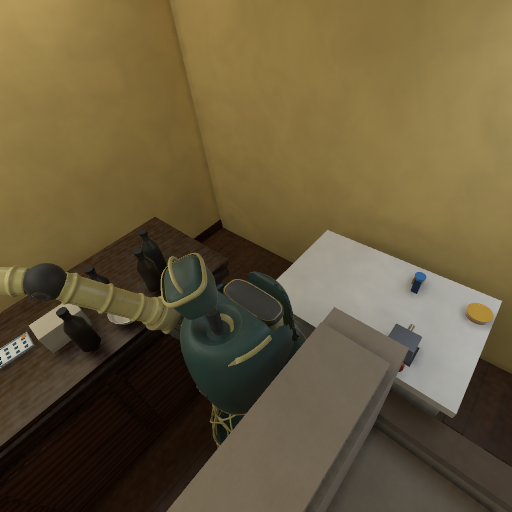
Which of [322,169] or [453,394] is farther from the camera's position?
[322,169]

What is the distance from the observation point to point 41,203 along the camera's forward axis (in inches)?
84.10

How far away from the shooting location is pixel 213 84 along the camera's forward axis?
7.944ft

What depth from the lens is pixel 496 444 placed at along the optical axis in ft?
6.073

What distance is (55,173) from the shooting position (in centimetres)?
212.6

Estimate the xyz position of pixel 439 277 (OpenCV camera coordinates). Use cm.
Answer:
(104.1, 12.2, 173.8)

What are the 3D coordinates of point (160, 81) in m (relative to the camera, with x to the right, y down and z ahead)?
(-0.753, -1.376, 2.417)

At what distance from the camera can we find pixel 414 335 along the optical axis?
1391 mm

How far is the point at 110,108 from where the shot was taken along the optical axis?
222.3 centimetres

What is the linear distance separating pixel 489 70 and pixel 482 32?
0.151m

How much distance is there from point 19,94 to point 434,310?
8.691 ft

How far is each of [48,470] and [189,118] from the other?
2615mm

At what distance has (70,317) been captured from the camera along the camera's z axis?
1.276m

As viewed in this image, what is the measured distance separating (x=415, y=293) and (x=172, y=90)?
7.762 ft

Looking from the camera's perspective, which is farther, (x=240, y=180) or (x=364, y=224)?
(x=240, y=180)

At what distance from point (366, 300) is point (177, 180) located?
2073 millimetres

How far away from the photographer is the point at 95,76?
2.073m

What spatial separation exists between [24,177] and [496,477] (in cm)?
293.7

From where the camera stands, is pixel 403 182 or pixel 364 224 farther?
pixel 364 224

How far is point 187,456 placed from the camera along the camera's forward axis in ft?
6.502

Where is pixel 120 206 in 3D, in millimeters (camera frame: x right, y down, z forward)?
(-1144, -418, 2589)

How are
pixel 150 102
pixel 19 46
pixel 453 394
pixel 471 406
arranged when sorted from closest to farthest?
1. pixel 453 394
2. pixel 19 46
3. pixel 471 406
4. pixel 150 102

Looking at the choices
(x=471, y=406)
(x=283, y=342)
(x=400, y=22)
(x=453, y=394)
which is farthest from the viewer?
(x=471, y=406)
